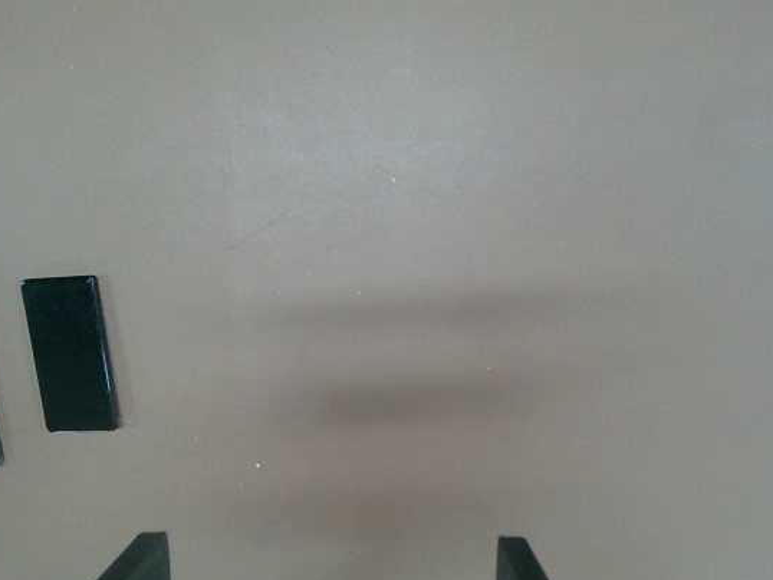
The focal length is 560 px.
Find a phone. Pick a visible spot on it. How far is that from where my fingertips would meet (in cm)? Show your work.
Where the fingertips would meet: at (339, 549), depth ≈ 16.4 cm
Phone: at (63, 309), depth ≈ 54.1 cm
Forward = object depth - fingertip depth = 54.1 - 16.4 = 37.7 cm
Right of the fingertips ≈ -29.5 cm
Down from the fingertips ≈ -9.6 cm
Distance = sqrt(forward^2 + right^2 + down^2) = sqrt(37.7^2 + (-29.5)^2 + (-9.6)^2) = 48.8 cm
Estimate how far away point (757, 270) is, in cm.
52.4
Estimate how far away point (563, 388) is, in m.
0.55
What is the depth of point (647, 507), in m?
0.58
